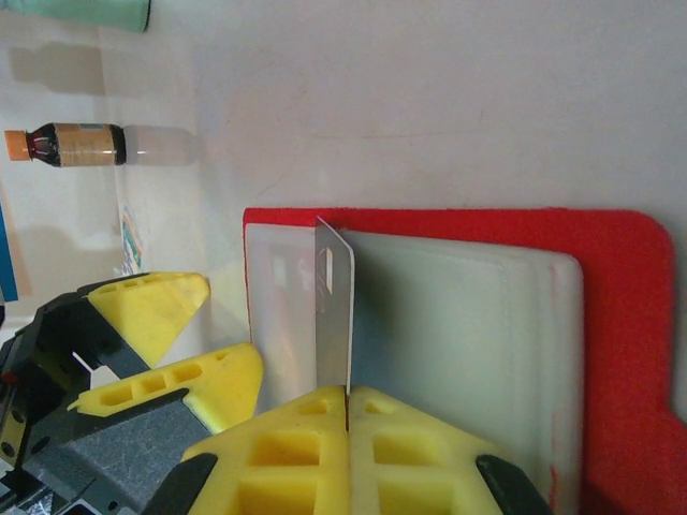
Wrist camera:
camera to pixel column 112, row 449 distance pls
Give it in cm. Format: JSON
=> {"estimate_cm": 13.0}
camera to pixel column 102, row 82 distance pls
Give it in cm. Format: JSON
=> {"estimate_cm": 55.8}
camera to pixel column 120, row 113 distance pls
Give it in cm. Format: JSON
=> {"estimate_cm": 44.6}
